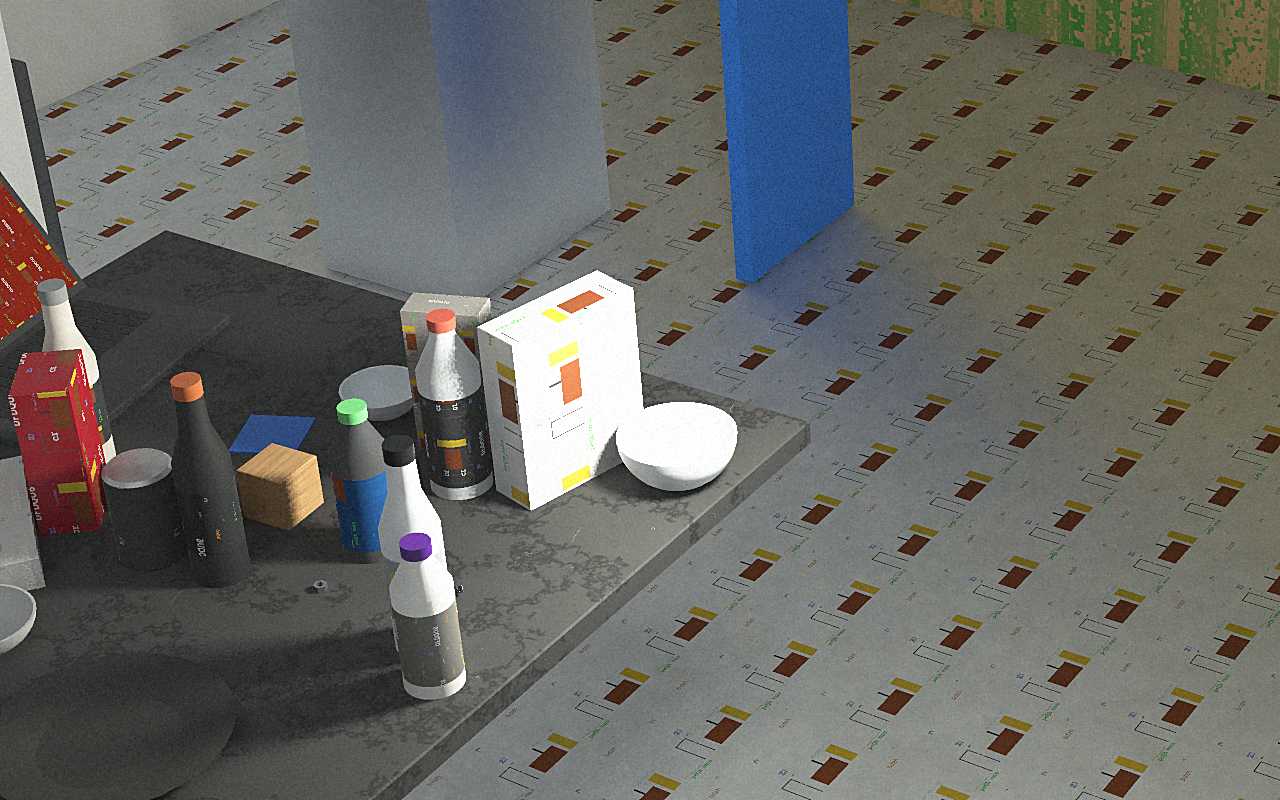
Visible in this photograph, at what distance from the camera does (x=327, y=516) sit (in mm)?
2761

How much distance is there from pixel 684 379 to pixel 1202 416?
2.764 ft

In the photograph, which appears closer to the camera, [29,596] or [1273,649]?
[29,596]

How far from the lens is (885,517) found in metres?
3.912

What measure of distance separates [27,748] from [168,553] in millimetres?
310

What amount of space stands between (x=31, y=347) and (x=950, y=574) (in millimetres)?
1391

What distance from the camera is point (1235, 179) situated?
477.8 centimetres

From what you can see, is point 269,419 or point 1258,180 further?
point 1258,180

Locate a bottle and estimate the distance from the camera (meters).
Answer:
(426, 622), 2.427 meters

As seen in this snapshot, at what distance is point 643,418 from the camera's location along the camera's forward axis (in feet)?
9.183

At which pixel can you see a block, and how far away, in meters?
[280,486], 2.713 meters

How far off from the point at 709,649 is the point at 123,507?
1210mm

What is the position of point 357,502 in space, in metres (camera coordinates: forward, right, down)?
(2.639, -0.287, 0.104)

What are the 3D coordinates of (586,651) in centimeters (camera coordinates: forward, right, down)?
(367.8, -7.6, 35.6)

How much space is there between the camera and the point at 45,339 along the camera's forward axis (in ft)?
9.144

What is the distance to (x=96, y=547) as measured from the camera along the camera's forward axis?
2743 millimetres

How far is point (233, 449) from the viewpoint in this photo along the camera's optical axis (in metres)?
2.888

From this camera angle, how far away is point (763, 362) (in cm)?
433.4

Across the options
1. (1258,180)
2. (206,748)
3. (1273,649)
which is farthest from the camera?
(1258,180)
